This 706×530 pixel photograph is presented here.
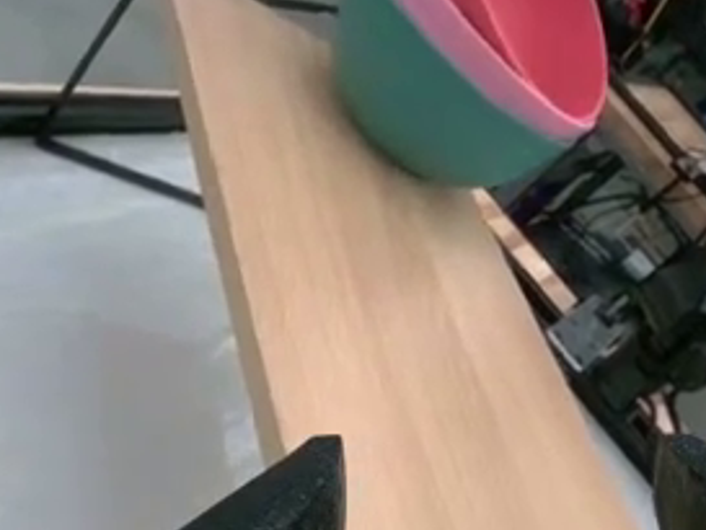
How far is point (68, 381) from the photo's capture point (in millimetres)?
422

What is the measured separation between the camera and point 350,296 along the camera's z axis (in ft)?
1.136

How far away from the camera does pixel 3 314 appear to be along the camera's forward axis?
426 millimetres

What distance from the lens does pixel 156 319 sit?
0.491m

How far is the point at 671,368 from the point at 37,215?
553mm

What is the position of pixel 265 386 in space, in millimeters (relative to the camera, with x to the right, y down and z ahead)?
(-28, 40, 278)

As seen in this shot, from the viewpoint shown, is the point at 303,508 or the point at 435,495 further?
the point at 435,495

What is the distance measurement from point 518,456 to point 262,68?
23.2cm

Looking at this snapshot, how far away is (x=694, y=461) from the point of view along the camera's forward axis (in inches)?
3.59

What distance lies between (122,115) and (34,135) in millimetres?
73

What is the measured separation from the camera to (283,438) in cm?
26.5

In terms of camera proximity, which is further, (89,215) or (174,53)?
(89,215)

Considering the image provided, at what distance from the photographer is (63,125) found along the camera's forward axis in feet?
1.800

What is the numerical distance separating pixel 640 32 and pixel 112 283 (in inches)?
134.55

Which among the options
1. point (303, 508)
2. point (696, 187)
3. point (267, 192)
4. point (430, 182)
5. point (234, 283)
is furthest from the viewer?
point (696, 187)

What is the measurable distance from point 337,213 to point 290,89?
0.088 metres

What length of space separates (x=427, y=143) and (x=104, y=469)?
223 mm

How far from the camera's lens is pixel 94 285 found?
47.9 centimetres

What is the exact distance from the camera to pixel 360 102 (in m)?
0.436

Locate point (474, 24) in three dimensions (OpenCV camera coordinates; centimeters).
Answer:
(5.6, -10.9, 38.7)

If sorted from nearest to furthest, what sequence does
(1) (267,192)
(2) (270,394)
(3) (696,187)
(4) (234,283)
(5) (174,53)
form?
(2) (270,394), (4) (234,283), (1) (267,192), (5) (174,53), (3) (696,187)

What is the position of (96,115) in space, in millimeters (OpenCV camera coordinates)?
(-165, -97, 571)

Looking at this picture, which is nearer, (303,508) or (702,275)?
(303,508)
